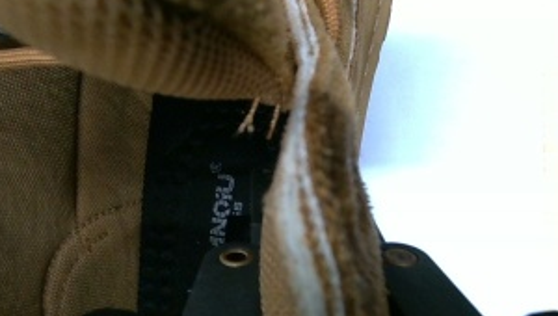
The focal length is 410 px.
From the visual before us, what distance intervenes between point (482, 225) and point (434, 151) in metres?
0.077

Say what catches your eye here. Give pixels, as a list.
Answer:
- black inner label (186, 203)

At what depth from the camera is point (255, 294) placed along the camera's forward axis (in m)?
0.068

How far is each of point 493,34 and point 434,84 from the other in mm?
64

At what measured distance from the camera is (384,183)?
1.225 ft

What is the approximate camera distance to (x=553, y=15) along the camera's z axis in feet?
1.164

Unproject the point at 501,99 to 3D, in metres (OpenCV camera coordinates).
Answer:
(0.192, -0.051, 0.359)

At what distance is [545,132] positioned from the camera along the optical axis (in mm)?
359

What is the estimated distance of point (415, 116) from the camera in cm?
36.9

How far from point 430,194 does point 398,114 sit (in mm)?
77

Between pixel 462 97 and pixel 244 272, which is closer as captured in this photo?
pixel 244 272

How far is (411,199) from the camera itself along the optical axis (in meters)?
0.370

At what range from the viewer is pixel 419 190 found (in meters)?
0.369

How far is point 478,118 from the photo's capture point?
0.361 meters

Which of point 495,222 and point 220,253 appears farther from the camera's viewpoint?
point 495,222

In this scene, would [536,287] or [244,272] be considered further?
[536,287]

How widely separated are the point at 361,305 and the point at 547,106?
0.377m

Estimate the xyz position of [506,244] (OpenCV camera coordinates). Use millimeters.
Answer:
(199, 76, 360)
